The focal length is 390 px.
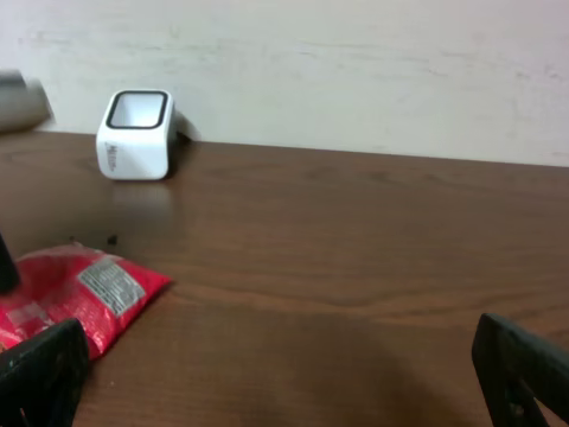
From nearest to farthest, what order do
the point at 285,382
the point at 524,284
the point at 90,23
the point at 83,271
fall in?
the point at 285,382 < the point at 83,271 < the point at 524,284 < the point at 90,23

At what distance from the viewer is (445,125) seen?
0.588m

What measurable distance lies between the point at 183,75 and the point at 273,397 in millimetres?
469

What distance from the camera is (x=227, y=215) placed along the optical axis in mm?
436

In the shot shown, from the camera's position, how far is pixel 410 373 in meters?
0.278

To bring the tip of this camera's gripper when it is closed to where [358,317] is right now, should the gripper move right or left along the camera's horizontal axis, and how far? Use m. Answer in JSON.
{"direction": "right", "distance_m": 0.064}

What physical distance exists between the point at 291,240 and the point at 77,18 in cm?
43.9

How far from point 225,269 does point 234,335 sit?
0.077m

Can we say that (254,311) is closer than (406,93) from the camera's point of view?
Yes

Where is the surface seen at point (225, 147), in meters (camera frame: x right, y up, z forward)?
(-0.091, 0.102, 0.595)

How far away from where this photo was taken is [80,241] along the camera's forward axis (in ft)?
1.245

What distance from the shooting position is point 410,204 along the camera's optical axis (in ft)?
1.585

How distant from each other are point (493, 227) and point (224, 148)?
0.380 meters

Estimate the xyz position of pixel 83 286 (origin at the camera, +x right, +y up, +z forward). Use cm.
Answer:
(-15.0, -5.5, 28.2)

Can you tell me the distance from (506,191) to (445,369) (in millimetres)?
340

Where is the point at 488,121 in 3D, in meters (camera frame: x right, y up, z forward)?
(0.307, 0.138, 0.582)

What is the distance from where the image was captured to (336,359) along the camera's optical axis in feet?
0.931

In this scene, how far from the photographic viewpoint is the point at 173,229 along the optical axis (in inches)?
16.05

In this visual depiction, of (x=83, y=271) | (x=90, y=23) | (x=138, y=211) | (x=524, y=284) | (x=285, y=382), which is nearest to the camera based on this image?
(x=285, y=382)

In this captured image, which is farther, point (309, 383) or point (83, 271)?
point (83, 271)

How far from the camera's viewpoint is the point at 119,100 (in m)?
0.506

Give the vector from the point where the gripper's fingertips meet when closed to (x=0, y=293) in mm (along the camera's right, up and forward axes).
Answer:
(-160, -12, 120)

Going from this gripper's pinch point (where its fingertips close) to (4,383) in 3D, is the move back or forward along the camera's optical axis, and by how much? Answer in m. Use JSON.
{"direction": "back", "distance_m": 0.030}

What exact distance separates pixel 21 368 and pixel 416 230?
41.5cm

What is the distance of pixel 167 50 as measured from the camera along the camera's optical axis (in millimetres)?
543

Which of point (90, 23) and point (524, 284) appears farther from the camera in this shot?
point (90, 23)

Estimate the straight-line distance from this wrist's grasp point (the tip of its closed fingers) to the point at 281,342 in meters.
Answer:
0.209
